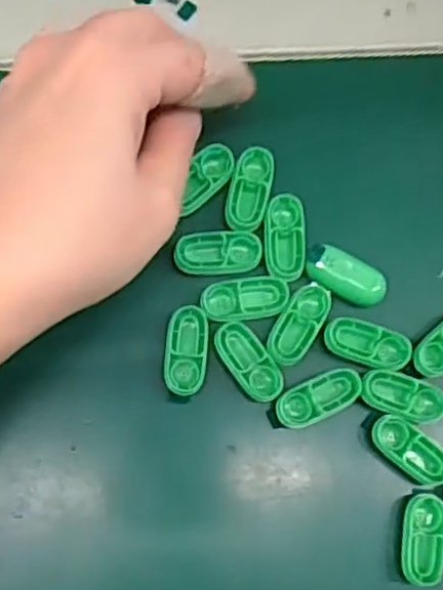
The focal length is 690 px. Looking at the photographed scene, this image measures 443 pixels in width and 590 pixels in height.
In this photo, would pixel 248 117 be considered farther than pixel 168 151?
Yes

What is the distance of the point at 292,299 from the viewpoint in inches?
10.88

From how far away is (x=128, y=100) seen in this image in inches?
8.11

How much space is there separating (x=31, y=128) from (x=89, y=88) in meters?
0.020

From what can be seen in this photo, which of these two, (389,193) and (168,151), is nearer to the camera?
(168,151)

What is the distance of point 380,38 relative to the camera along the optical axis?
0.319m

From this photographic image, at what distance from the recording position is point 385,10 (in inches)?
12.68

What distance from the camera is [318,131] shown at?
0.315 metres

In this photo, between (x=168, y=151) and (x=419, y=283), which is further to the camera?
(x=419, y=283)

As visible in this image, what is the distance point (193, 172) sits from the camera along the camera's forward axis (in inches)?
11.21

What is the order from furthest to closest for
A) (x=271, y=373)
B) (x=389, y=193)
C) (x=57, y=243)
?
1. (x=389, y=193)
2. (x=271, y=373)
3. (x=57, y=243)

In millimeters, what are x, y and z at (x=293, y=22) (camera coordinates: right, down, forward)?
(29, -113, 317)

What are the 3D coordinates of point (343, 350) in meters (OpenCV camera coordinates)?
(0.047, 0.023, 0.276)

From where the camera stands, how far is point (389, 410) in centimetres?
27.1

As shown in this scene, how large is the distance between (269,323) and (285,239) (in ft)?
0.112

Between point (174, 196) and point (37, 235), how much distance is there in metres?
0.051

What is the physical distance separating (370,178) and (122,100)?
139 mm

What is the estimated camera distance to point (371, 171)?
30.9 cm

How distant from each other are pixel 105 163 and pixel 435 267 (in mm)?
157

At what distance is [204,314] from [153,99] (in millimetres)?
86

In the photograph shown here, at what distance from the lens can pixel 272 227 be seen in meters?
0.284

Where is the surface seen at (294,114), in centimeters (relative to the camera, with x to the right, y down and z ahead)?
(3.0, -7.5, 31.5)

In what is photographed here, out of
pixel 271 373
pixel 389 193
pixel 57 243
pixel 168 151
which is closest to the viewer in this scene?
pixel 57 243
